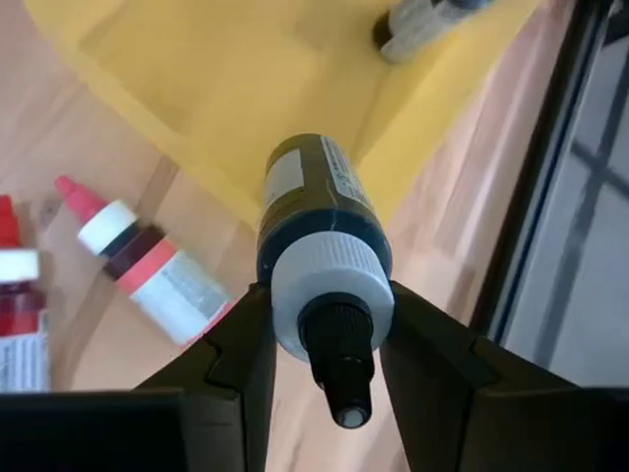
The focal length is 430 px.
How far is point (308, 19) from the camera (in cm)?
28.0
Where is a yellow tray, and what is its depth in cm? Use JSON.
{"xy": [235, 74], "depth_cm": 26.0}
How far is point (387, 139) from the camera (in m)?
0.295
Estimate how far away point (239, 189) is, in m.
0.255
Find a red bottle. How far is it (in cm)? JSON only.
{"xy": [1, 327], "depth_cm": 18.1}
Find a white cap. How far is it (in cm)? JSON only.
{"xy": [115, 216], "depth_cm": 20.3}
